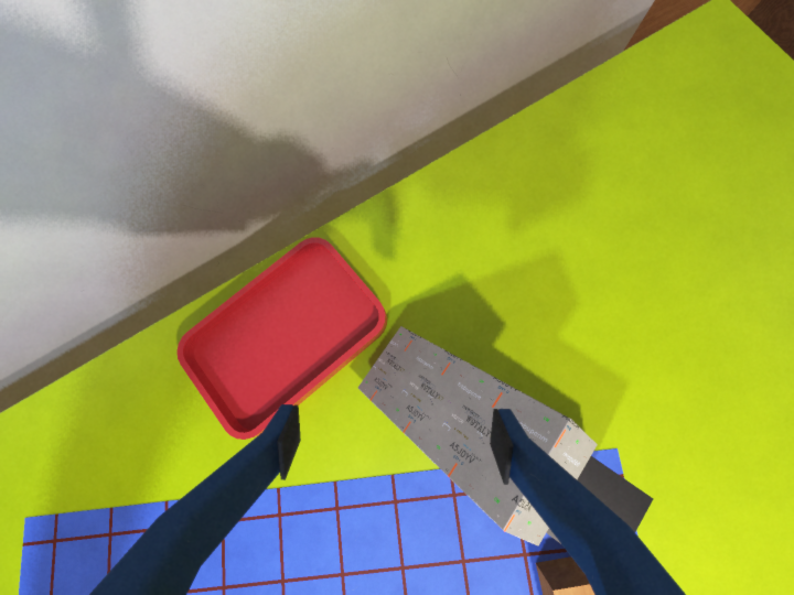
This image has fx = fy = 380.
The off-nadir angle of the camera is 13 degrees.
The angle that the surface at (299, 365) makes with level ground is 0 degrees.
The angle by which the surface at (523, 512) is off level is 43 degrees.
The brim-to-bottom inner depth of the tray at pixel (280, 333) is 1.9 cm.
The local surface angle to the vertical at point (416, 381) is 44 degrees.
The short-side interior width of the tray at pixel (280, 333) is 11.5 cm.
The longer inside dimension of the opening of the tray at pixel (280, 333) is 17.9 cm.
